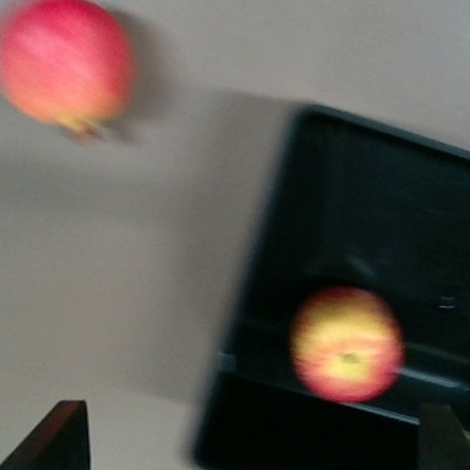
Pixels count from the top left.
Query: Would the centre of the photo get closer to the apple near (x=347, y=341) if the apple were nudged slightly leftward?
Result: Yes
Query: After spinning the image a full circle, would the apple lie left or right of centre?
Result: Right
